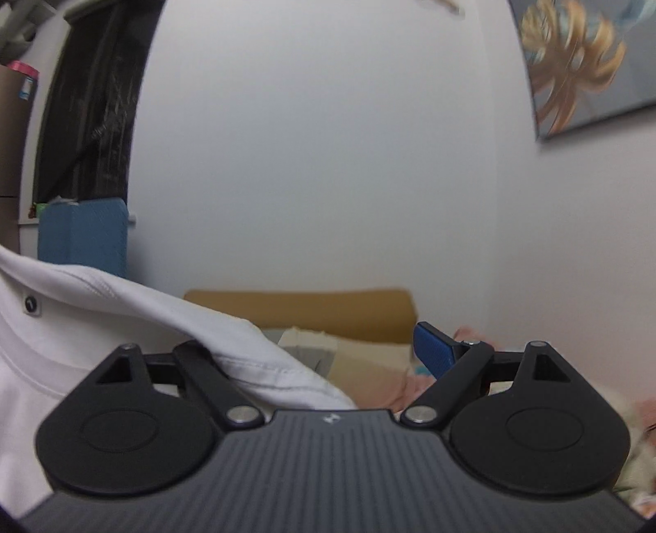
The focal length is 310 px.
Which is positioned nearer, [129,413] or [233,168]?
[129,413]

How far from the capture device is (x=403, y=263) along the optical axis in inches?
44.32

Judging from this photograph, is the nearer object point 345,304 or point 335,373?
point 335,373

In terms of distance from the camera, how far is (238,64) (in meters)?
1.046

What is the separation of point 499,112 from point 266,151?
96.8 cm

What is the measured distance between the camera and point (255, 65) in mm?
1049

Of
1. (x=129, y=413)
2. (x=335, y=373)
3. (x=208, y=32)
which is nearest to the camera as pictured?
(x=129, y=413)

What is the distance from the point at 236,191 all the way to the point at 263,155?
0.167 meters

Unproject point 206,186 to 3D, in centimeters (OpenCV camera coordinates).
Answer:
(-48.8, -26.5, 108.7)

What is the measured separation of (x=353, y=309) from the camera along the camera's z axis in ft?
3.373

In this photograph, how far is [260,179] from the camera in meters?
1.091

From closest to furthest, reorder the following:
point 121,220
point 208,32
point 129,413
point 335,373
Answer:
point 129,413 → point 335,373 → point 121,220 → point 208,32

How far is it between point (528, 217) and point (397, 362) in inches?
26.89

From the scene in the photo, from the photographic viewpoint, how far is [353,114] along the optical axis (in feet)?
3.542

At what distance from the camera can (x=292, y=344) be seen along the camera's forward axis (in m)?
0.764

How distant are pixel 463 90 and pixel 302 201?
2.721ft

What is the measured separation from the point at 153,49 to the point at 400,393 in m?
1.707

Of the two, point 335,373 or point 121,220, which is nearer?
point 335,373

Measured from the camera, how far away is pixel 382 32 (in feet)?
3.436

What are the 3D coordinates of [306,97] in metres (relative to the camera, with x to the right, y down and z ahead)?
(-0.107, -0.612, 1.069)

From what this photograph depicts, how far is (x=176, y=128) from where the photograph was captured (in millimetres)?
1065

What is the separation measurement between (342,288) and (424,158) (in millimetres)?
589

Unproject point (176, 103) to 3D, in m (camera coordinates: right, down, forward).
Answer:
(-0.663, -0.641, 1.055)
